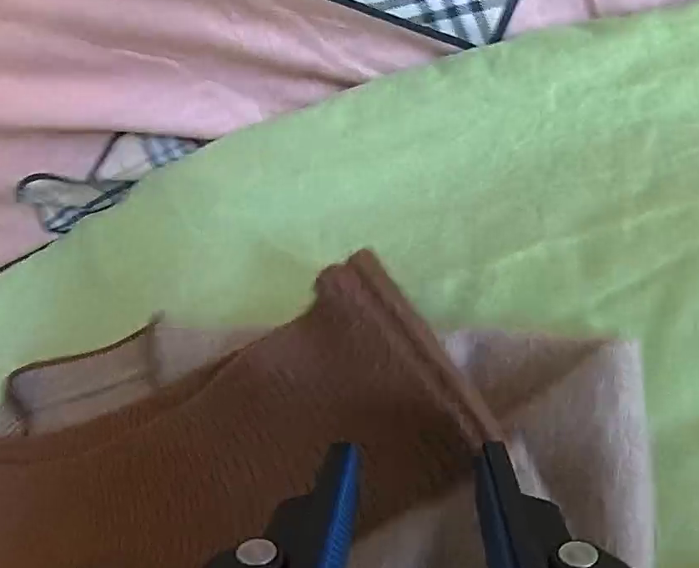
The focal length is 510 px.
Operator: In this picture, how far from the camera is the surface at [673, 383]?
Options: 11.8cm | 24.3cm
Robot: 11.8cm
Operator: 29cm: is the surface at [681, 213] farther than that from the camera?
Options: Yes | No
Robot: No
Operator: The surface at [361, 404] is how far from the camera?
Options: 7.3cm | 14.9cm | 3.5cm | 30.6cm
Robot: 14.9cm
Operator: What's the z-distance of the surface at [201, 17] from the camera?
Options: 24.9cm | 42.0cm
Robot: 24.9cm
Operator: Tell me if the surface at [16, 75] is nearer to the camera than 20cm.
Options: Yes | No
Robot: No
